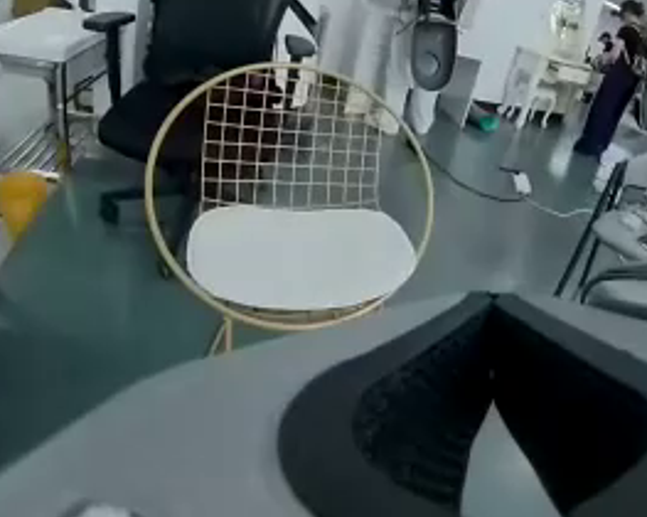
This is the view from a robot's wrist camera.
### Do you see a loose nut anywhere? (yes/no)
No.

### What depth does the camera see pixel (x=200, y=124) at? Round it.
Roughly 116 centimeters.

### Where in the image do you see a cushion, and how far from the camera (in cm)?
(x=303, y=257), 72 centimeters

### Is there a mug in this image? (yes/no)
No.

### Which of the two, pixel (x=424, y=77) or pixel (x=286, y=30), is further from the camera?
Pixel (x=424, y=77).

